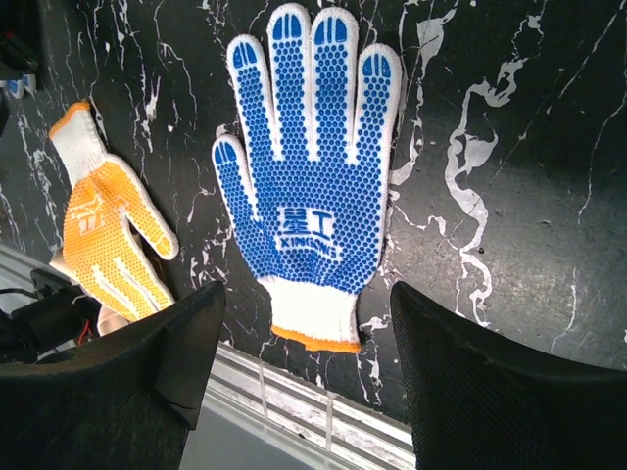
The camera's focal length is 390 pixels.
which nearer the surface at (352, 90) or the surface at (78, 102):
the surface at (352, 90)
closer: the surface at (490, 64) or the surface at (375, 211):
the surface at (490, 64)
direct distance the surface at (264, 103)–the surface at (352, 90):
2.5 inches
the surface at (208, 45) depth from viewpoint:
10.4 inches
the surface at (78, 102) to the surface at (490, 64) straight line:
14.2 inches
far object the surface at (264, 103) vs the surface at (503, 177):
the surface at (264, 103)
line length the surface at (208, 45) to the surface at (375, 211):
6.5 inches
